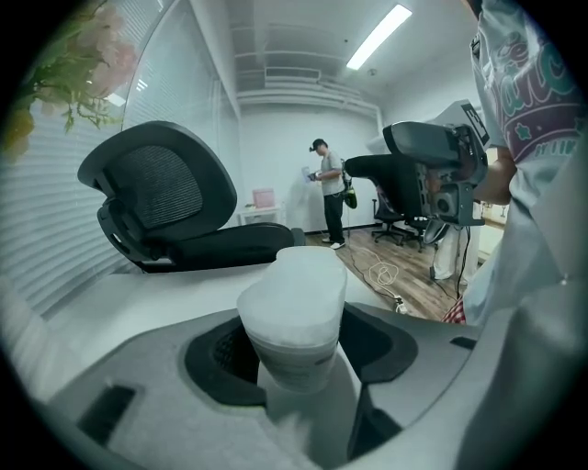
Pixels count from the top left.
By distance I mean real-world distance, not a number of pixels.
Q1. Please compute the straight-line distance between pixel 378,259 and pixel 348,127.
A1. ~9 ft

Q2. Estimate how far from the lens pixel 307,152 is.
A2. ~8 ft

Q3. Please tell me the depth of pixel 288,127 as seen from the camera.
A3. ~7 ft

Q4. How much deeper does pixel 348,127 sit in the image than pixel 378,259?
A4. ~2 ft

